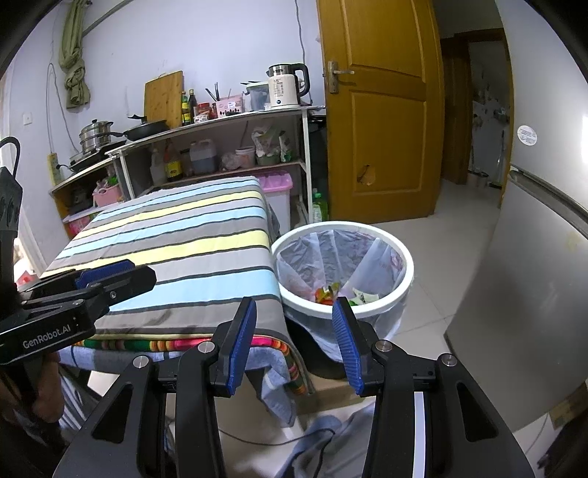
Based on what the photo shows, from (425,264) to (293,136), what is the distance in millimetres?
1108

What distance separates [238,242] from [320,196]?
0.993 m

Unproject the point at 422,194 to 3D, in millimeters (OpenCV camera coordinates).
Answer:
(892, -362, 1341)

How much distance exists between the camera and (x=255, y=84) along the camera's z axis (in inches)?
39.11

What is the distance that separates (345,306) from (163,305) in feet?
0.715

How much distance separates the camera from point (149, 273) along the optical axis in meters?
0.137

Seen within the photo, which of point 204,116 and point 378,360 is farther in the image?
point 204,116

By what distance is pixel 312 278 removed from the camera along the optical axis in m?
0.497

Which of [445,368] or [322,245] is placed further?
[322,245]

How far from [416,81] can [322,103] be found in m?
0.657

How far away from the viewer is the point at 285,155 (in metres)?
1.307

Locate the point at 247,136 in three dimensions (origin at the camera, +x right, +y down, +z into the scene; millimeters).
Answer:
(-300, -738, 1361)

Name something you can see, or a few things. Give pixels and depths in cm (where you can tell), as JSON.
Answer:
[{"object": "wooden door", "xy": [386, 110], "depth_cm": 102.0}, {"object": "trash", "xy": [327, 295]}, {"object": "white bin", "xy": [401, 291], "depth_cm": 27.6}, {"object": "kitchen shelf", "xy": [221, 121], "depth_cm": 94.5}]

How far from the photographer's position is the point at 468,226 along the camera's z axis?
1.321 metres

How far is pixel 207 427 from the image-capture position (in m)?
0.043

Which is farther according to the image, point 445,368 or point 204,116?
point 204,116

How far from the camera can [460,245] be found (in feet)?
3.746

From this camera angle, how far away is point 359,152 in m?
1.146
